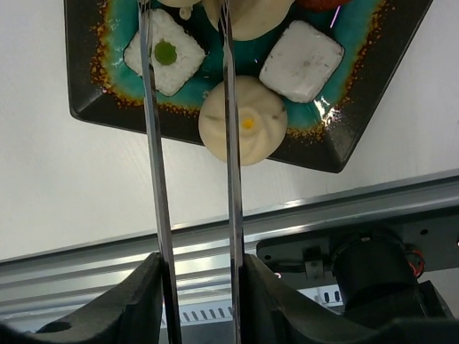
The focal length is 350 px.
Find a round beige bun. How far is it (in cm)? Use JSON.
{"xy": [261, 108], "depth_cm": 21.7}
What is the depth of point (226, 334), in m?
0.44
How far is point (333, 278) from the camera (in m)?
0.35
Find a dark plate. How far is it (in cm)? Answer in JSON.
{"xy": [374, 28], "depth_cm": 20.8}
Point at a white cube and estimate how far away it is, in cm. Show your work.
Position in the image: (303, 60)
Endpoints: (274, 46), (326, 81)
Size in pixels = √((326 − 274)² + (81 − 46)²) = 63 px
Real size ≈ 3.9 cm
Depth = focal length × real size / size in pixels = 350 × 3.9 / 63 = 21.7 cm
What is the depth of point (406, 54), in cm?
23.0
